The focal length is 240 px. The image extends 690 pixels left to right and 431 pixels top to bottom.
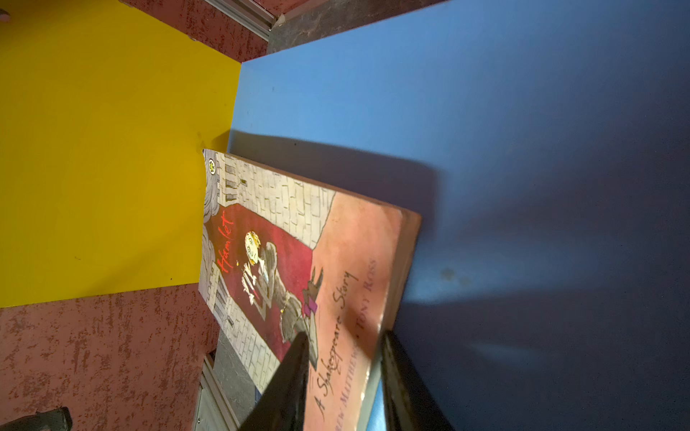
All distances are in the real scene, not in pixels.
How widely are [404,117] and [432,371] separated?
0.301 feet

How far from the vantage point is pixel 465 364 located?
81mm

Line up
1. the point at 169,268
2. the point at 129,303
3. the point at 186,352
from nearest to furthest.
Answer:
the point at 169,268
the point at 129,303
the point at 186,352

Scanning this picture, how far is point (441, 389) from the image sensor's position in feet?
0.282

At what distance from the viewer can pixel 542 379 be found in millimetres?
68

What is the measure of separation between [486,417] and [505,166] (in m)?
0.074

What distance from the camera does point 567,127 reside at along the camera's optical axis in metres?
0.066

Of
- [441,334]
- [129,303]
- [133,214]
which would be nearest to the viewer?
[441,334]

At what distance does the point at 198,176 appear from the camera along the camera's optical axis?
0.221 metres

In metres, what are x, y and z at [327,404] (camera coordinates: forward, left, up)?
(0.111, 0.006, -0.083)

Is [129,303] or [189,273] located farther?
[129,303]

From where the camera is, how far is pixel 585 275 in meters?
0.063

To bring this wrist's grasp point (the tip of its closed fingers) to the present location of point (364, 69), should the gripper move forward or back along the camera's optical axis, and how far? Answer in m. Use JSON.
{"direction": "forward", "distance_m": 0.022}

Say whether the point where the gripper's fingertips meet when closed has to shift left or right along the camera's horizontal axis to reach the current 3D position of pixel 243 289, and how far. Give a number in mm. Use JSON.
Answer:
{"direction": "left", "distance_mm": 70}

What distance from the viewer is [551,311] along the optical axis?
0.067 meters

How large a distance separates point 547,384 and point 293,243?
4.31 inches

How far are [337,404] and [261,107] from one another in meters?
0.188

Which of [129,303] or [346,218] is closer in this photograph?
[346,218]

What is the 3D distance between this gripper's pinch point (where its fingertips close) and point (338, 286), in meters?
0.023

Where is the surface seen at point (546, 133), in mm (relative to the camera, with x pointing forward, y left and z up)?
(69, -59, 20)

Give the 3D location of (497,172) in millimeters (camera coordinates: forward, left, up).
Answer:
(77, -50, 11)

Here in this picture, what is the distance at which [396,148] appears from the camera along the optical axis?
10.1 centimetres

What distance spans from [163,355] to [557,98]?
0.727 meters

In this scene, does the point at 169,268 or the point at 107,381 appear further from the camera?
the point at 107,381

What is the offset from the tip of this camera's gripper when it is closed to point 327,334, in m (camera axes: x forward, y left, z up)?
(0.018, 0.005, -0.004)

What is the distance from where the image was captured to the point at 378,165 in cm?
10.8

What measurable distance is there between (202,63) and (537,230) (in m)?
0.249
